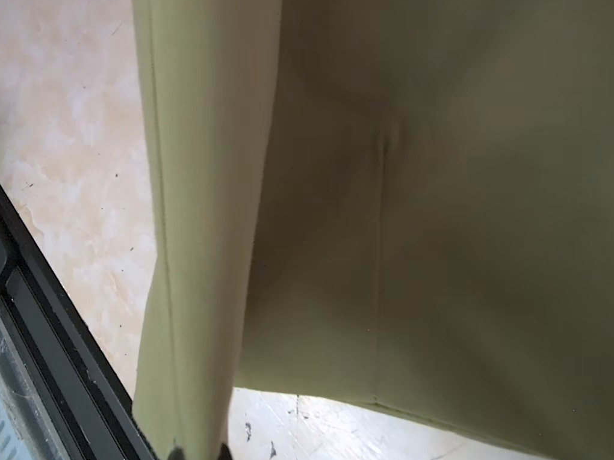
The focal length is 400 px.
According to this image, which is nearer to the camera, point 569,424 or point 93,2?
point 569,424

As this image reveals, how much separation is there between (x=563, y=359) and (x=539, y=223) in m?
0.04

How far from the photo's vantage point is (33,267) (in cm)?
27.1

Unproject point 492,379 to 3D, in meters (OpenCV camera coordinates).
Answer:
(0.066, 0.052, 0.171)

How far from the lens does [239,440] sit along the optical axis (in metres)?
0.20

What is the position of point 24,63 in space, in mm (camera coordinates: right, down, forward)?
(-241, -136, 305)

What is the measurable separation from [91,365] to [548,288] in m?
0.24

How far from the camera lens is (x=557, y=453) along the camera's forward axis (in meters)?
0.16

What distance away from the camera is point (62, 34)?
0.953ft

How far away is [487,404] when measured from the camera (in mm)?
172

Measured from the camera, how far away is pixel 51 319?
259mm

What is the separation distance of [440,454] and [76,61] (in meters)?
0.32

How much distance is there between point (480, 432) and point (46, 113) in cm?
33.4

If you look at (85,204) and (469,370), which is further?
(85,204)

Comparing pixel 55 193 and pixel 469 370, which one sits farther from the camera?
pixel 55 193

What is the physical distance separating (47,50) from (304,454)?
1.087 ft

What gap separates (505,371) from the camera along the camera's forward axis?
170 mm

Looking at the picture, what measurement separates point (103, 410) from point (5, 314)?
0.420 feet

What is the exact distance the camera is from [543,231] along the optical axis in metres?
0.17

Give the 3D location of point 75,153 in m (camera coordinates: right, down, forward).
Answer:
(-0.170, -0.054, 0.269)

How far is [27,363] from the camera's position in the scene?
261mm
